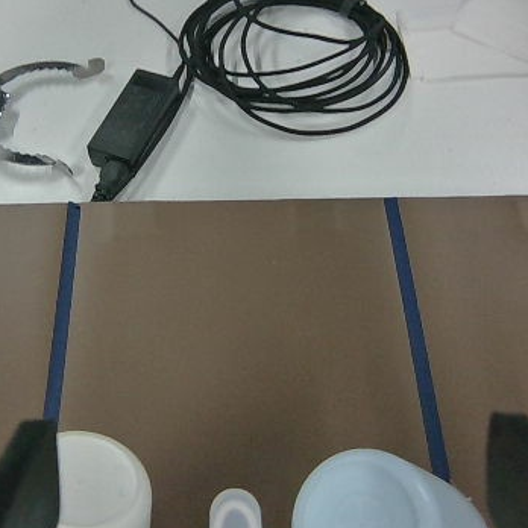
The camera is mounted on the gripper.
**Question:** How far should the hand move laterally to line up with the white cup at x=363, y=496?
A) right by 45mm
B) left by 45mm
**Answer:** A

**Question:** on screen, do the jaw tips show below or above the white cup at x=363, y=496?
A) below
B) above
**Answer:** B

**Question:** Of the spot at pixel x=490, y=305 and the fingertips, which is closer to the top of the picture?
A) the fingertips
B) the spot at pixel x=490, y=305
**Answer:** B

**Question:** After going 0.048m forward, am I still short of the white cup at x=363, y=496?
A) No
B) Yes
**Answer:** B

